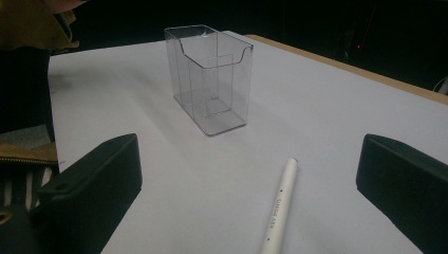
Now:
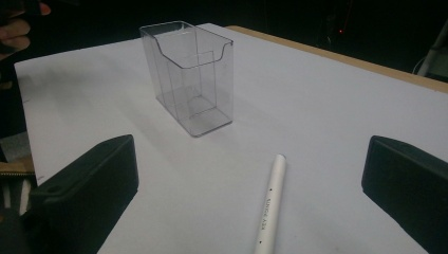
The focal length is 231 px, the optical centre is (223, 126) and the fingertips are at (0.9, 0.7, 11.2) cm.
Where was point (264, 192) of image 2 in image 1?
[274, 193]
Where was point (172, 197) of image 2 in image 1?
[184, 193]
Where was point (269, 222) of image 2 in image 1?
[278, 222]
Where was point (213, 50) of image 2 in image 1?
[233, 53]
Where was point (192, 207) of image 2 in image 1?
[203, 204]
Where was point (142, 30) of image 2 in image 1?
[166, 31]
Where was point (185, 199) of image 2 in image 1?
[197, 196]
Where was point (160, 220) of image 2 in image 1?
[171, 216]
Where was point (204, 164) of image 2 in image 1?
[217, 163]
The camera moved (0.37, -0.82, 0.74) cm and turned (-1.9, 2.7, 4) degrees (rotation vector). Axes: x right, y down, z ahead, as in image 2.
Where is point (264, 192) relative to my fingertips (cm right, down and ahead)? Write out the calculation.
Same point in image 1: (274, 193)
Lens distortion: small
Without the rotation = (274, 193) rotated by (1.9, -2.7, -4) degrees = (266, 181)
Shift in y = 181 − 192 = -11 px
Pixels from centre = 181 − 126 = 55 px
Depth = (focal length × move down − pixels from centre × move ahead) / shift = (231 × (-0.82) − 55 × 0.74) / (-11) = (-189.42 − 40.7) / (-11) = -230.12 / (-11) = 20.9 cm
Right of the camera = (x − centre x) × depth / focal length = (264 − 223) × 20.9 / 231 = 3.7 cm
Down from the camera = (y − centre y) × depth / focal length = (192 − 126) × 20.9 / 231 = 6.0 cm
From the fingertips = (right, down, depth) − fingertips = (3.7, 6.0, 20.9) − (0.9, 0.7, 11.2) = (2.8, 5.3, 9.7) cm
Between the fingers? no
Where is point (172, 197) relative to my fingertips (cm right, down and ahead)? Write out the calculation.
Same point in image 1: (184, 193)
Lens distortion: small
Without the rotation = (184, 193) rotated by (1.9, -2.7, -4) degrees = (178, 188)
Shift in y = 188 − 197 = -9 px, too small to triangulate
Estimated depth ≈ 20.4 cm
Right of the camera = (x − centre x) × depth / focal length = (172 − 223) × 20.4 / 231 = -4.5 cm
Down from the camera = (y − centre y) × depth / focal length = (197 − 126) × 20.4 / 231 = 6.3 cm
From the fingertips = (right, down, depth) − fingertips = (-4.5, 6.3, 20.4) − (0.9, 0.7, 11.2) = (-5.4, 5.6, 9.2) cm
Between the fingers? no
